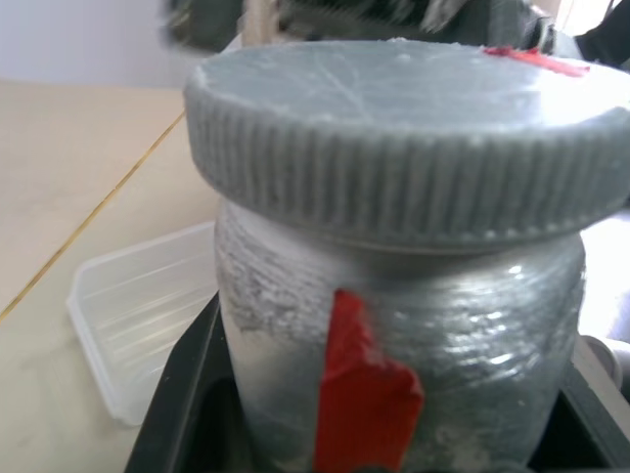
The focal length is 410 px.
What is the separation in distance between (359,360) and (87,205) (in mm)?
365

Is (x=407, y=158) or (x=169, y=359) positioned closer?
(x=407, y=158)

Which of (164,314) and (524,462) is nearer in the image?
(524,462)

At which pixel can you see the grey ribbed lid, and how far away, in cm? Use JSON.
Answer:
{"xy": [413, 126], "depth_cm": 4.6}

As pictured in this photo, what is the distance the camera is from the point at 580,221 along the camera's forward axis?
0.050 metres

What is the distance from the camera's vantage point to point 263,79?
61 millimetres

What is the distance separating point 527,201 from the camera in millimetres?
47

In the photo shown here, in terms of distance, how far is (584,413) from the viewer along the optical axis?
0.061m

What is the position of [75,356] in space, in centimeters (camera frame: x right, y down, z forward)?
(-13.2, 6.7, 21.9)

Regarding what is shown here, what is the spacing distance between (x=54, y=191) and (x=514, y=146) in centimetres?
41.6

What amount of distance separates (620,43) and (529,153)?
31.0 centimetres

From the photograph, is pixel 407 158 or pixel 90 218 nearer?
pixel 407 158

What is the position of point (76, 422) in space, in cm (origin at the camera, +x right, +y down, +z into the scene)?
(-11.4, 8.9, 18.8)

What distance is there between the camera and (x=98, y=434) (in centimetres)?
18.3

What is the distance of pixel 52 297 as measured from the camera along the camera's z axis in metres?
0.256

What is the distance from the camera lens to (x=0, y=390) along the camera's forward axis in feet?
0.656

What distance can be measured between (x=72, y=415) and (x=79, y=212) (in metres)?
0.204

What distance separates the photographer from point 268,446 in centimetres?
6.2

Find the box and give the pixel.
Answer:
(137, 319)
